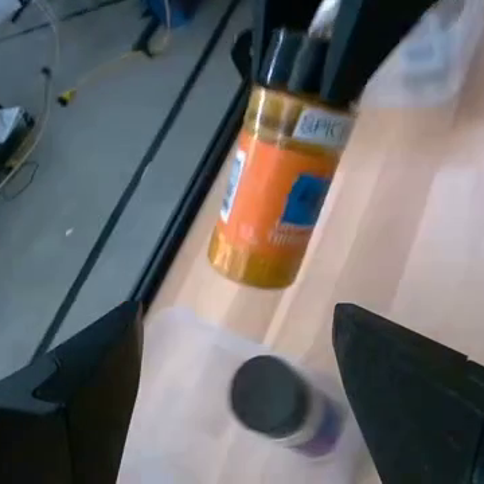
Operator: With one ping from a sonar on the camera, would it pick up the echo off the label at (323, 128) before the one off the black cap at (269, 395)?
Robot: Yes.
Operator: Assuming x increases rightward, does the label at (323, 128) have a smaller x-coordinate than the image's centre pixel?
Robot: No.
